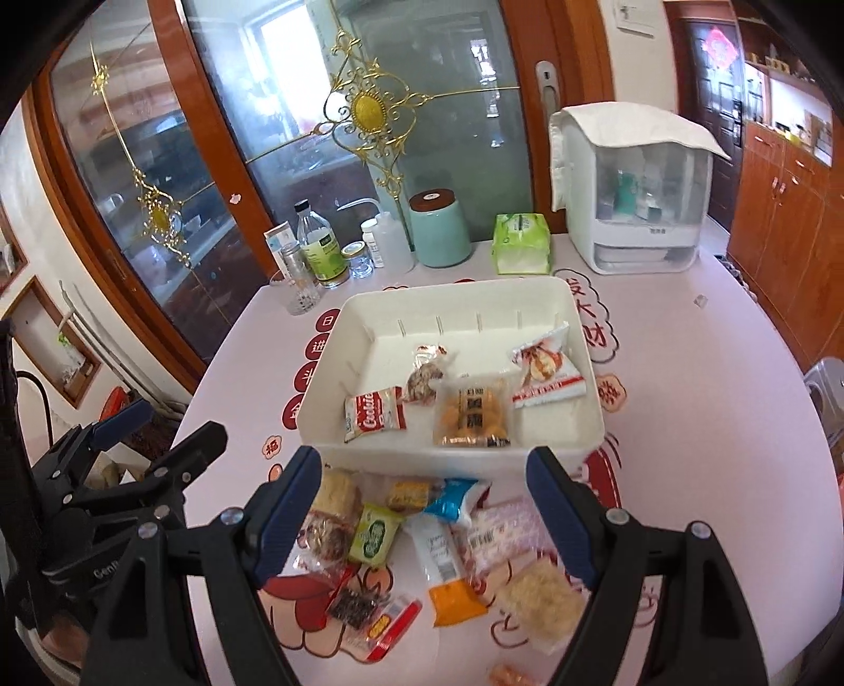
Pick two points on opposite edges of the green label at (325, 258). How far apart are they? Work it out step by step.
Real span ~ 6.8 cm
Edge pixels: (310, 266), (340, 251)
Apparent span = sqrt((340 - 310)**2 + (266 - 251)**2) = 34 px
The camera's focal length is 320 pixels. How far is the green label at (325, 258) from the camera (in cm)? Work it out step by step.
Depth = focal length * real span / apparent span = 320 * 6.8 / 34 = 64.0 cm
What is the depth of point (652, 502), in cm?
25.8
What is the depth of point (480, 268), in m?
0.587
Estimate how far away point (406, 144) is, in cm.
53.5
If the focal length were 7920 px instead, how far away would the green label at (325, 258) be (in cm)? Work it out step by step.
Depth = focal length * real span / apparent span = 7920 * 6.8 / 34 = 1584.0 cm
